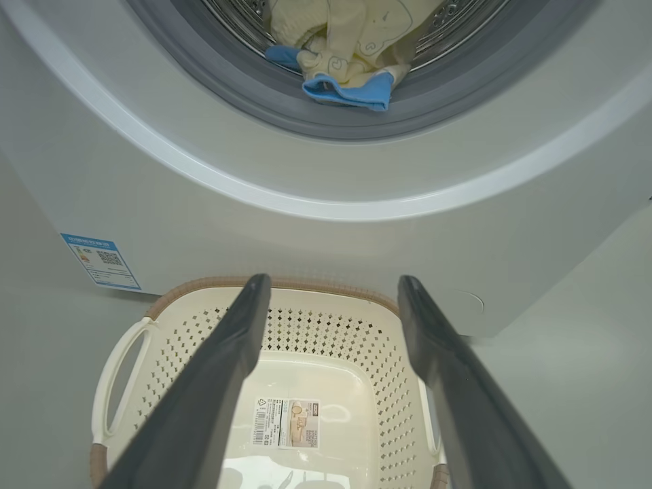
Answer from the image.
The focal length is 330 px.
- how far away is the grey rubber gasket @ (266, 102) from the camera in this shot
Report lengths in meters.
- Approx. 0.254 meters.
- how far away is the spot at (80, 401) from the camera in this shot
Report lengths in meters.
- Approx. 0.406 meters.
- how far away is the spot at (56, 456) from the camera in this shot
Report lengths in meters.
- Approx. 0.368 meters.
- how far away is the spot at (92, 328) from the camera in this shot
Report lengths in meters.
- Approx. 0.461 meters.
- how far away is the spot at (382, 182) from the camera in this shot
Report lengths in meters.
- Approx. 0.310 meters.
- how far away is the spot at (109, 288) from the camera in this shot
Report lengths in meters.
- Approx. 0.499 meters.
